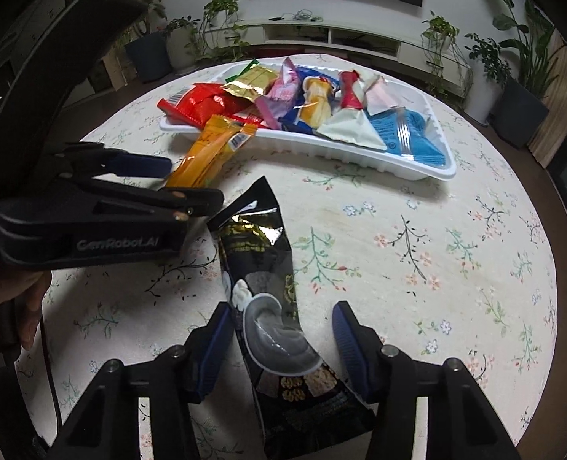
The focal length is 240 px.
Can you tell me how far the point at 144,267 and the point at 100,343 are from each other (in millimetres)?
65

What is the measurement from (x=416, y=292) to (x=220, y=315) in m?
0.11

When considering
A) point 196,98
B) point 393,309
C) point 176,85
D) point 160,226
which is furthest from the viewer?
point 176,85

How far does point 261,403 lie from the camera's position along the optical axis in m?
0.08

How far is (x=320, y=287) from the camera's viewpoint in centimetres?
12.8

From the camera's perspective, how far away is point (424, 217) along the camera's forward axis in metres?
0.15

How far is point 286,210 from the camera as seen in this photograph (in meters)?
0.16

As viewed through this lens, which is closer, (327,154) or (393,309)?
(393,309)

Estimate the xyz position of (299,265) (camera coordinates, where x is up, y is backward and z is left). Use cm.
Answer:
(-2.1, -13.6, -0.9)

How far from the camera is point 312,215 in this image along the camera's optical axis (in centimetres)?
15.6

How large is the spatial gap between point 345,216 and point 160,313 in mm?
135

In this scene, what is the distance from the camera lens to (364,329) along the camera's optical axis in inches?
3.49

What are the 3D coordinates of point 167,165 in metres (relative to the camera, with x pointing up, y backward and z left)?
(0.056, -0.177, 0.099)

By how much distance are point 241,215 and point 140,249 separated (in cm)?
6.3

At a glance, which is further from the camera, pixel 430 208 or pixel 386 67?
pixel 386 67

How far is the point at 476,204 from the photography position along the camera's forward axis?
161mm

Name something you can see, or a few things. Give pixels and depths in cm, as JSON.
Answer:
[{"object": "black packet", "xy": [270, 288], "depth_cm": 11.0}]

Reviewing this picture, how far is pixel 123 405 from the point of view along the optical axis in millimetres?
44
